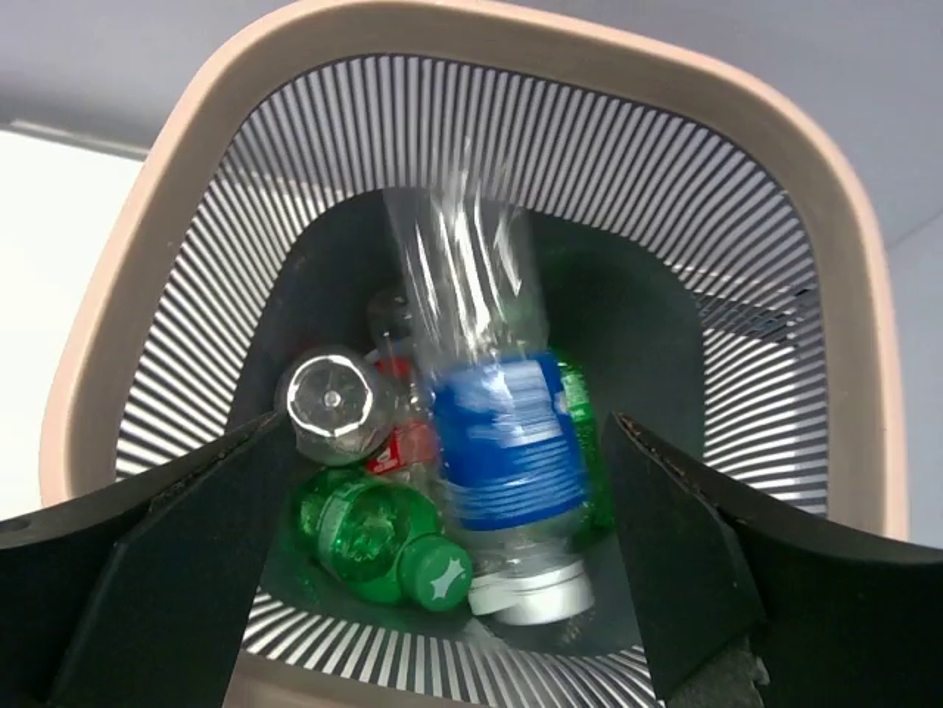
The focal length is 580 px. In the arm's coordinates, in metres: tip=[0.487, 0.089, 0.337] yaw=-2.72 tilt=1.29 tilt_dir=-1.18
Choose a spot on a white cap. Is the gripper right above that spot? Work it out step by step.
White cap: at (545, 598)
Spot straight below the gripper: (430, 513)
Error right in the image ≈ 0.054 m
Error up in the image ≈ -0.039 m
Image right, in the arm's axes = (cos(yaw), sin(yaw)) = (cos(-2.72), sin(-2.72)) = (-0.912, -0.409)
Image up, in the arm's axes = (-sin(yaw), cos(yaw)) = (0.409, -0.912)
Move = error right × image right + error up × image up = 0.054 × (-0.912, -0.409) + (-0.039) × (0.409, -0.912) = (-0.065, 0.013) m
New position = tip + move = (0.487, 0.089) + (-0.065, 0.013) = (0.422, 0.102) m
Length of the move = √((-0.065)² + 0.013²) = 0.066 m
Lined up (within 0.02 m)? 0.066 ≥ 0.02, so no
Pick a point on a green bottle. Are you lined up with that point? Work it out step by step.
Green bottle: at (372, 530)
Spot straight below the gripper: (430, 513)
Error right in the image ≈ -0.027 m
Error up in the image ≈ -0.010 m
Image right, in the arm's axes = (cos(yaw), sin(yaw)) = (cos(-2.72), sin(-2.72)) = (-0.912, -0.409)
Image up, in the arm's axes = (-sin(yaw), cos(yaw)) = (0.409, -0.912)
Move = error right × image right + error up × image up = -0.027 × (-0.912, -0.409) + (-0.010) × (0.409, -0.912) = (0.021, 0.020) m
New position = tip + move = (0.487, 0.089) + (0.021, 0.020) = (0.508, 0.109) m
Length of the move = √(0.021² + 0.020²) = 0.029 m
Lined up (within 0.02 m)? 0.029 ≥ 0.02, so no
